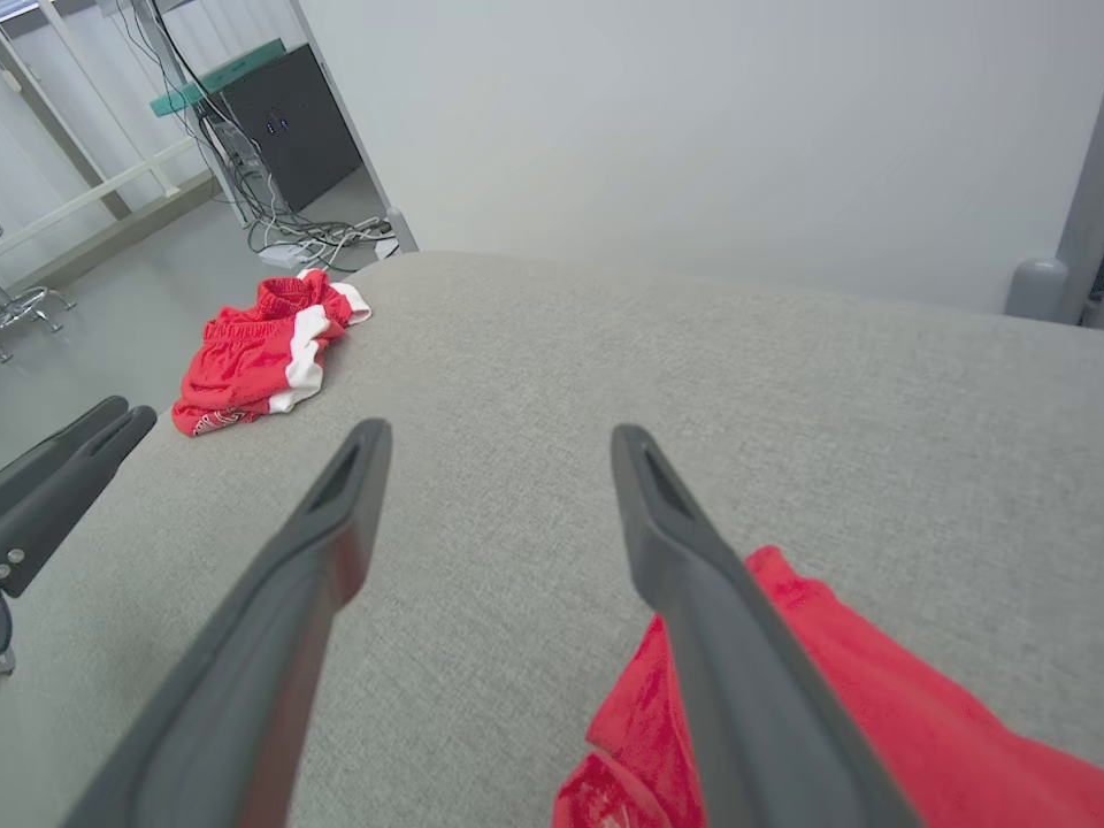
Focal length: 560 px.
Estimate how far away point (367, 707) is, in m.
0.240
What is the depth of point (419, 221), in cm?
107.8
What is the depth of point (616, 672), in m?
0.216
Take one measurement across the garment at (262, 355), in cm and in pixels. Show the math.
Actual span ≈ 19.3 cm
Opposite edges: (173, 418), (356, 290)
Apparent span = √((356 − 173)² + (418 − 290)²) = 223 px
